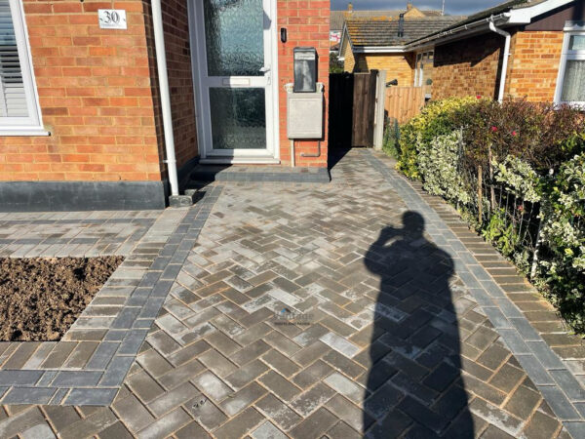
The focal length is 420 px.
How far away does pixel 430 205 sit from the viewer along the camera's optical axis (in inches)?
235

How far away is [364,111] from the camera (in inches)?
417

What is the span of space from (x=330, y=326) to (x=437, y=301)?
99cm

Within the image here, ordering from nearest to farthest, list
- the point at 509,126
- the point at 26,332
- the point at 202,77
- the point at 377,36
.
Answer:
the point at 26,332, the point at 509,126, the point at 202,77, the point at 377,36

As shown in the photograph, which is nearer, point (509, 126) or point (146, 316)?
point (146, 316)

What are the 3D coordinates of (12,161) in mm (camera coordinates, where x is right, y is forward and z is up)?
(-3746, 5562, 775)

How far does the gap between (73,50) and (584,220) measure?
5696 millimetres

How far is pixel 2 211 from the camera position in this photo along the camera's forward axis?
5.68m

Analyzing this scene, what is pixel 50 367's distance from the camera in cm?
273

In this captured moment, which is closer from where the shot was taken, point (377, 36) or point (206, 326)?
point (206, 326)

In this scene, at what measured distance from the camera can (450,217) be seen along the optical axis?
547 cm

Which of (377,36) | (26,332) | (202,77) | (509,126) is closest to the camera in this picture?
(26,332)

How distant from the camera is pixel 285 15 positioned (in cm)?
683

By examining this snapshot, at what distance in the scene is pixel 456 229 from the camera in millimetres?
5043

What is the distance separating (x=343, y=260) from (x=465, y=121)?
288 centimetres

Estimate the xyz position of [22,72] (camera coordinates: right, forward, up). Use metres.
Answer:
(-3.39, 5.23, 1.84)

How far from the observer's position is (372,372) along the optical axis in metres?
2.70

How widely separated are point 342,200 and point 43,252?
3.92 meters

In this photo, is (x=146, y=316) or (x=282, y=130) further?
(x=282, y=130)

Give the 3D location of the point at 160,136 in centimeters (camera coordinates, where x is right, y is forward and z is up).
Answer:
(-179, 562, 113)

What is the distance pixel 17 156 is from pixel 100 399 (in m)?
4.42

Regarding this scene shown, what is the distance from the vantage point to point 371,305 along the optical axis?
345cm

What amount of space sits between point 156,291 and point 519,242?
3.52 meters
